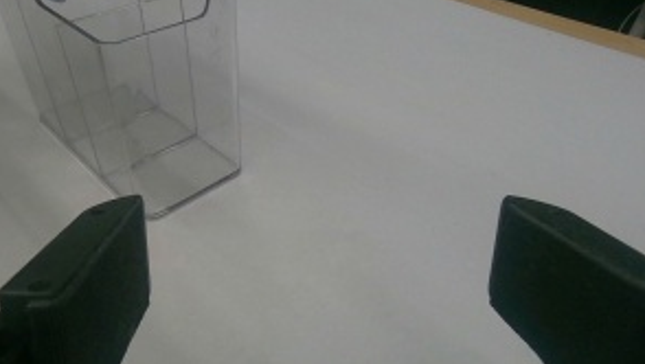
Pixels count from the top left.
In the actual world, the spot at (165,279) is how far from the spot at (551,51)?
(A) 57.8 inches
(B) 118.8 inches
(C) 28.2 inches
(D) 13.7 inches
D
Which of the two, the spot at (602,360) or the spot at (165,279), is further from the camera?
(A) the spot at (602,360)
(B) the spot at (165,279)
B
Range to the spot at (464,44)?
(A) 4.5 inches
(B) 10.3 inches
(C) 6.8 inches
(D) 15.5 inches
D
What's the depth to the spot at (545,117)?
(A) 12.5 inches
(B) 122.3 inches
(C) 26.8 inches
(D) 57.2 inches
A
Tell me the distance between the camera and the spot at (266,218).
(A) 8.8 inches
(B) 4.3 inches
A
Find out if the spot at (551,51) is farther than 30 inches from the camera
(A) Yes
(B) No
B
